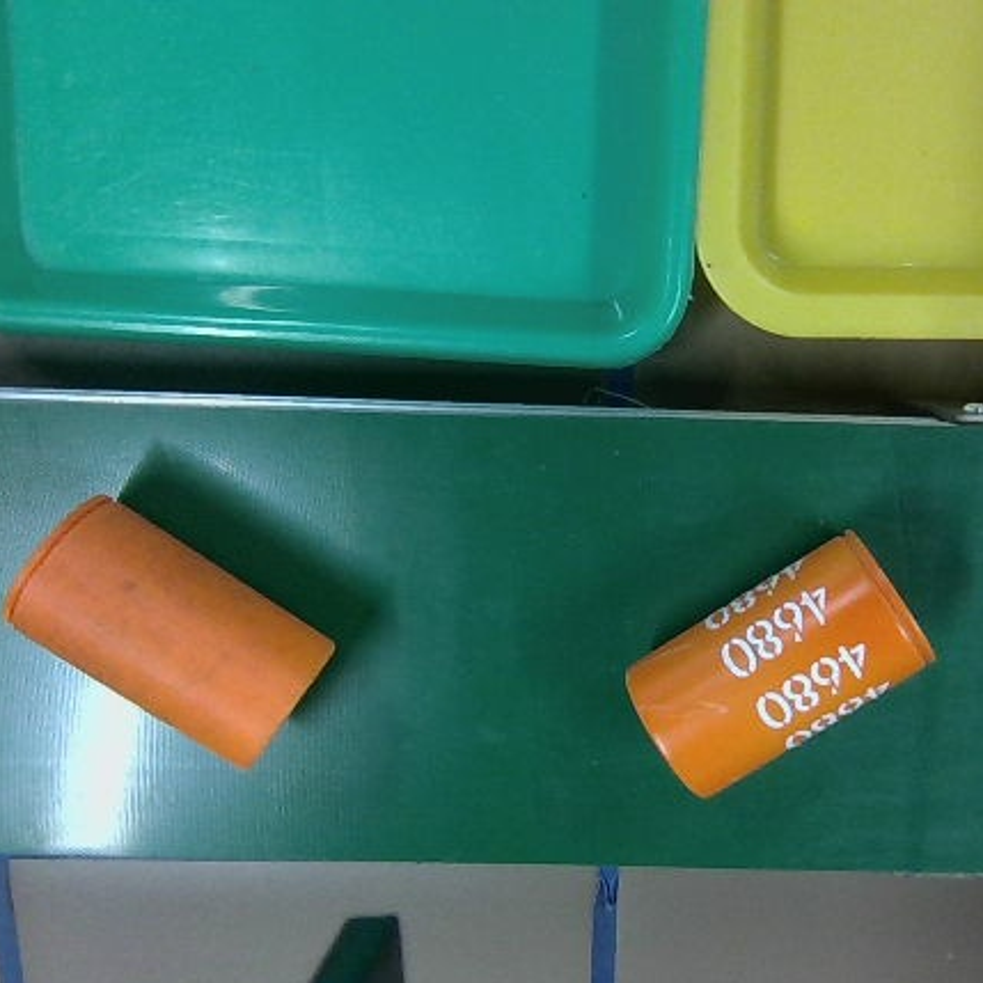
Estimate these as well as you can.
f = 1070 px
Need the left-right offset of the orange cylinder @ 111,594 wrt the fingertips.
Left 0.165 m

What distance along the pointing axis separates the jaws from the orange cylinder @ 111,594?
Approx. 0.149 m

